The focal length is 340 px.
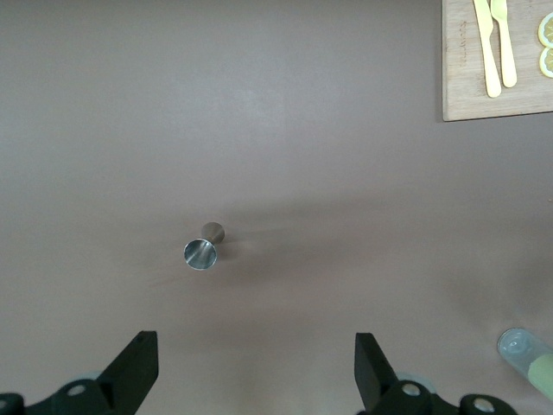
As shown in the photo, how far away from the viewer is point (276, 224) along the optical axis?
600 millimetres

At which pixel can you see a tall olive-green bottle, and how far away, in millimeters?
[530,359], 599 millimeters

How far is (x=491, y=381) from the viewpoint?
26.94 inches

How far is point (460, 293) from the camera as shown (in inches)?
25.23

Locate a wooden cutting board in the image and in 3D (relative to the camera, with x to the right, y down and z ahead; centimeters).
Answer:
(467, 94), at (30.9, -19.2, 54.7)

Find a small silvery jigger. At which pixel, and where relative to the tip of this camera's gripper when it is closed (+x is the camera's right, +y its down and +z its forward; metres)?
(204, 250), offset (-0.102, -0.004, 0.334)

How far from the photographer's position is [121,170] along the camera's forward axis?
0.569m

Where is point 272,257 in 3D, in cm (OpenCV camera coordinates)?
(-1.3, 8.4, 61.3)

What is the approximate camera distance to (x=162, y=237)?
0.596m

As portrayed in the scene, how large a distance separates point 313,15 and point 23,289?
2.276 feet

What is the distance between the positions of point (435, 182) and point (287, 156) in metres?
0.270

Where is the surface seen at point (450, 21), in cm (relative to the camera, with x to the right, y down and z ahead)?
(27.1, -30.0, 52.5)

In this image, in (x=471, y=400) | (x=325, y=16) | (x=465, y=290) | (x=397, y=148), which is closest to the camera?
(x=471, y=400)

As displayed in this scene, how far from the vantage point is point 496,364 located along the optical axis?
67.6 centimetres

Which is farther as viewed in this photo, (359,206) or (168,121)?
(359,206)

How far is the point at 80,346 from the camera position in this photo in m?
0.632

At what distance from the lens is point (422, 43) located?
545 mm

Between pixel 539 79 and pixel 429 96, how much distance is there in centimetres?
17.6

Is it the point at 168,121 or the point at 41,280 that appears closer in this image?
the point at 168,121

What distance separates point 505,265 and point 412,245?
0.191m
